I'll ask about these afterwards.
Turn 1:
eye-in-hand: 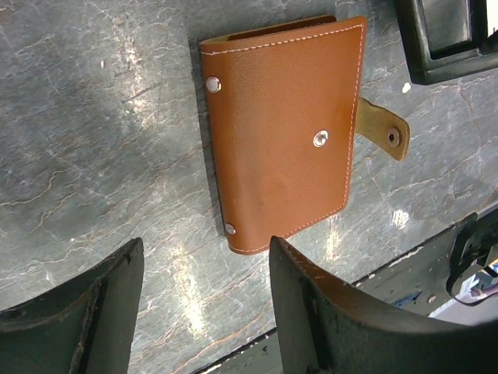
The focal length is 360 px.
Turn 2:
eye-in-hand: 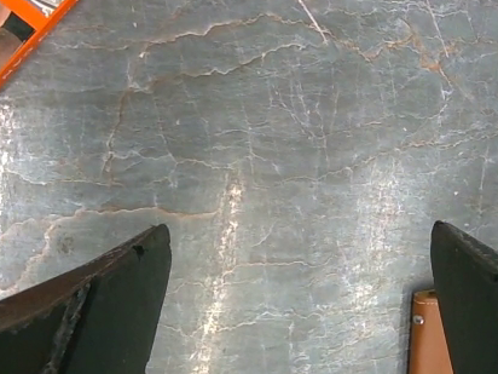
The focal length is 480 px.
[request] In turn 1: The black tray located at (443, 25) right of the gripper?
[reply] yes
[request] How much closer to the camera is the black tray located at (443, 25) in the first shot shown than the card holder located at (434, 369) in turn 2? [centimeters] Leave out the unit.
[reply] 16.1
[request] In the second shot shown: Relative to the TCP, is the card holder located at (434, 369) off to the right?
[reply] yes
